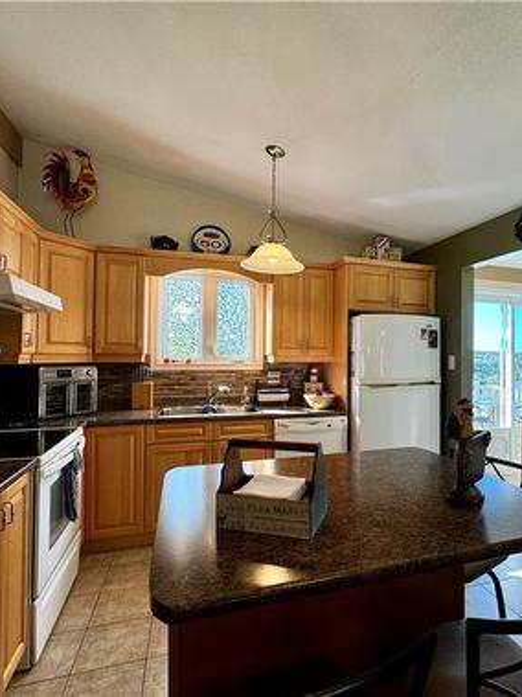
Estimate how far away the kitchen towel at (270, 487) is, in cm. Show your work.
Endpoints: (234, 490), (302, 495)
Actual size ≈ 18.7 cm
Size in pixels = √((302 − 234)² + (495 − 490)²) = 68 px
Focal length ≈ 420 px
Depth = focal length × actual size ÷ size in pixels = 420 × 18.7 ÷ 68 = 115.5 cm
